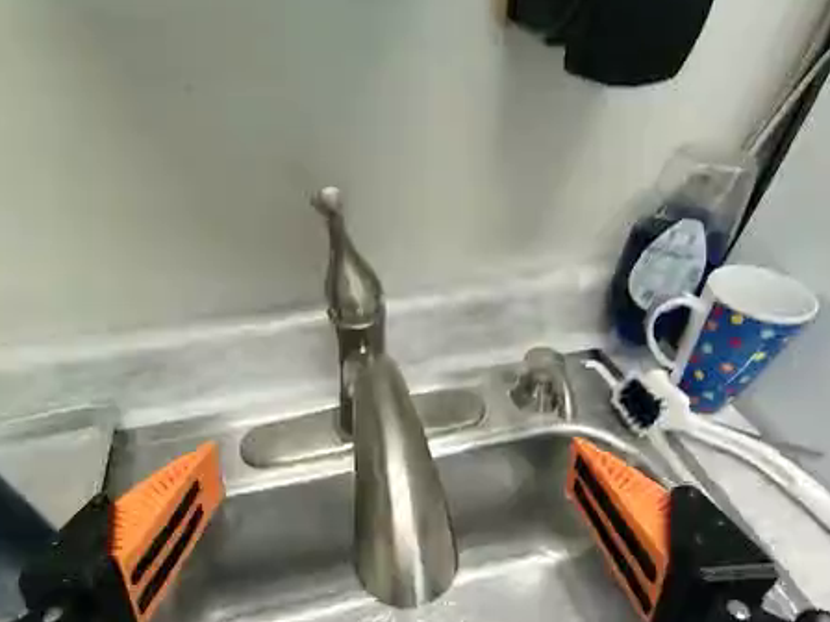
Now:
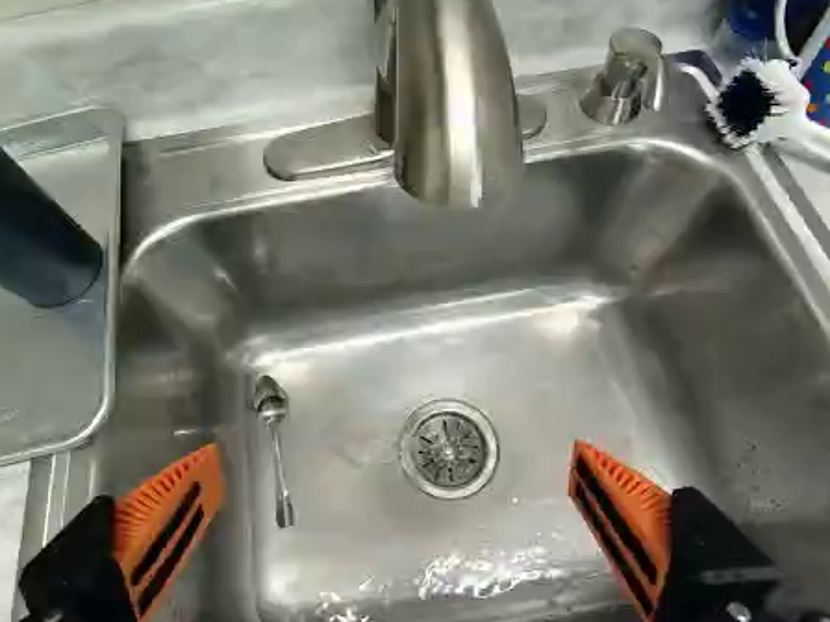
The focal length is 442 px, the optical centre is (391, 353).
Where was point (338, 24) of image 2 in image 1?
[312, 338]
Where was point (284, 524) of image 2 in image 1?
out of view
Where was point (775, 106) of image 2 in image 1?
[663, 409]
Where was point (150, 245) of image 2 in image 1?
hidden
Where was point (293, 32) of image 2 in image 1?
[275, 348]
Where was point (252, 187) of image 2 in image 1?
[227, 476]
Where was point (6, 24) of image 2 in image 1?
[30, 344]
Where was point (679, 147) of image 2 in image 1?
[595, 432]
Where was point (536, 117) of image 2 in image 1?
[476, 409]
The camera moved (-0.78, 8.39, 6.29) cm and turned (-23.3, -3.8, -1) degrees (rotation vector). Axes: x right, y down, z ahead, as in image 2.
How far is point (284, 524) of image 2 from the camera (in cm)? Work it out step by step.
Same point in image 1: out of view, so can't triangulate
Depth by eye ~ 45.5 cm
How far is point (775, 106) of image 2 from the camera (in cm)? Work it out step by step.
Same point in image 1: (663, 409)
Lens distortion: too large to triangulate
Depth by eye ~ 35.0 cm
